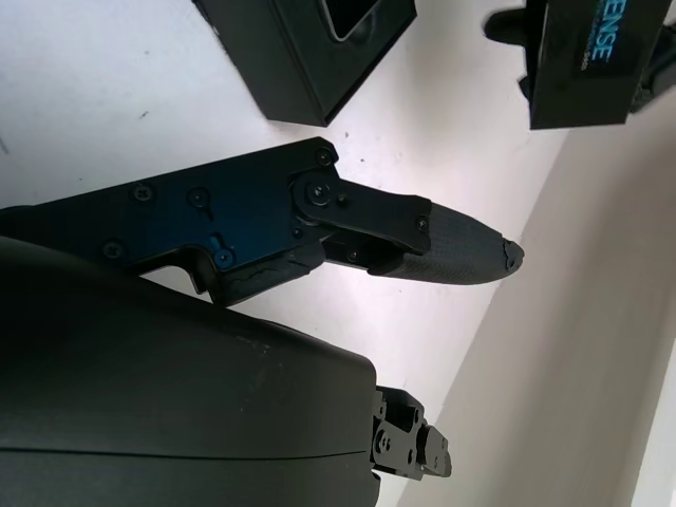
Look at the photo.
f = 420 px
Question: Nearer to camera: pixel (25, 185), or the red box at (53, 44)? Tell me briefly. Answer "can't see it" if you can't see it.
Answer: can't see it

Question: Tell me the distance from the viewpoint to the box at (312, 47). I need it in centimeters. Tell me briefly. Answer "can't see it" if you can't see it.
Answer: Somewhere near 15.6 cm.

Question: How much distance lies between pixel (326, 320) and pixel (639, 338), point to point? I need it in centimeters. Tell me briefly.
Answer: Best guess: 73.2 cm.

